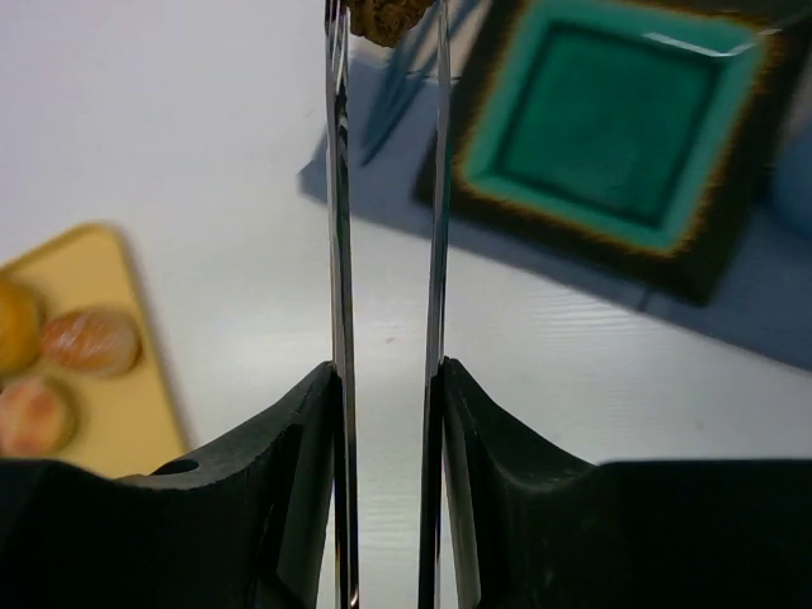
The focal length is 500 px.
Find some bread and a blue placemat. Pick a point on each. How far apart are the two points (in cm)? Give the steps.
Bread: at (91, 341), depth ≈ 37.9 cm
Blue placemat: at (759, 311), depth ≈ 31.5 cm
Difference in the image plane ≈ 46.5 cm
Depth difference = 37.9 − 31.5 = 6.4 cm
Straight-line distance = √(difference in the image plane² + depth difference²) = √(46.5² + 6.4²) = 46.9 cm
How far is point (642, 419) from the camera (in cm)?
33.1
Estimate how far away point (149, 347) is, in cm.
40.5
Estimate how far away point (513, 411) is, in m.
0.35
